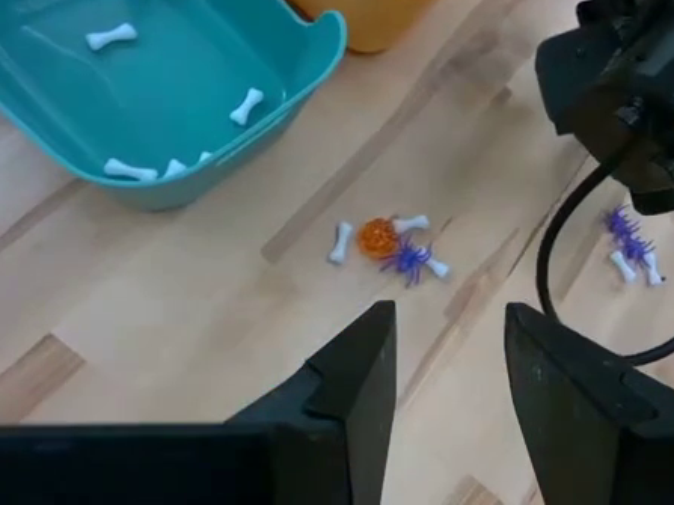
The scene depth at the teal bin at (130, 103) is 0.269 m.
The lateral shift required before the jaws line up with the teal bin is 0.165 m left.
To center on the white bone at (124, 32), the arm must translate left.
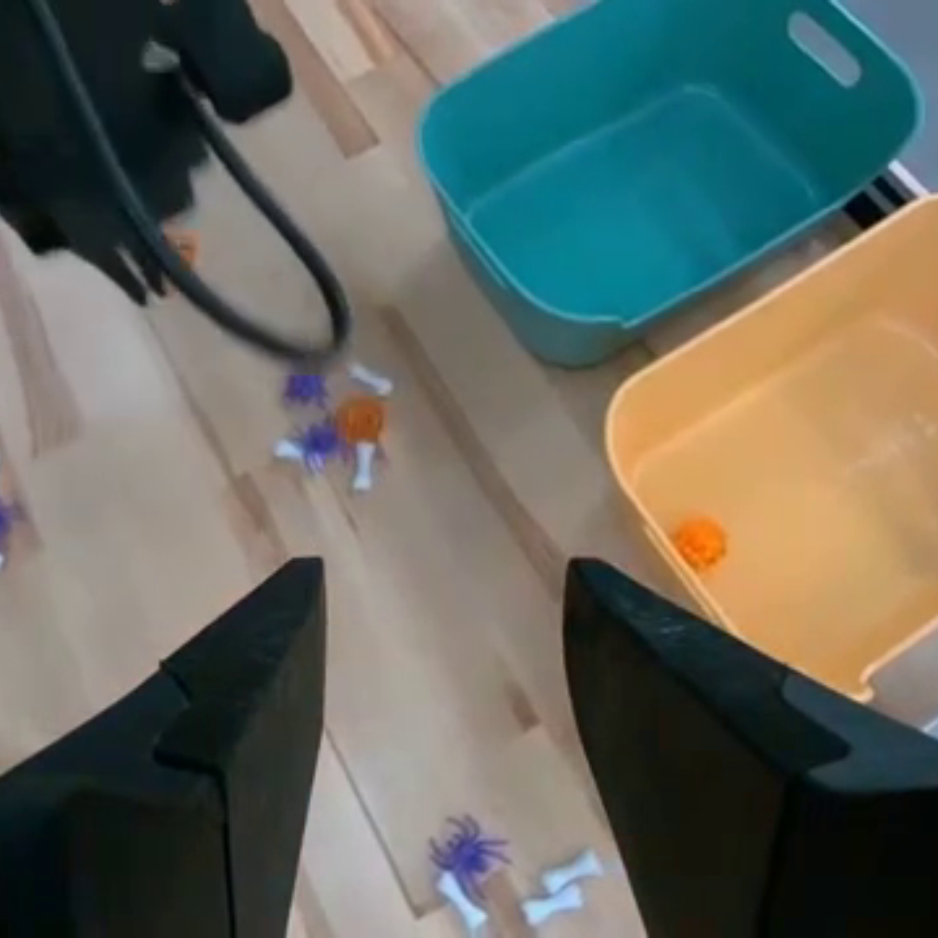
The scene depth at the small white plastic bone at (449, 887) is 0.355 m.
The lateral shift required before the jaws line up with the teal bin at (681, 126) is 0.153 m right.
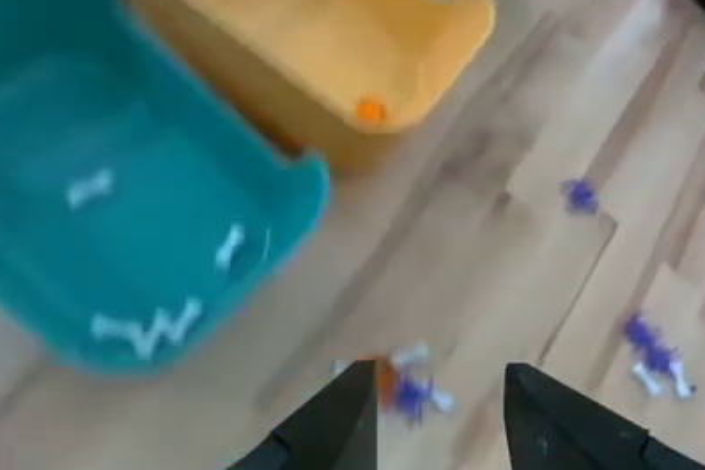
The scene depth at the orange rectangular bin at (333, 48) is 0.393 m.
The lateral shift required before the jaws line up with the orange rectangular bin at (333, 48) is 0.051 m left.
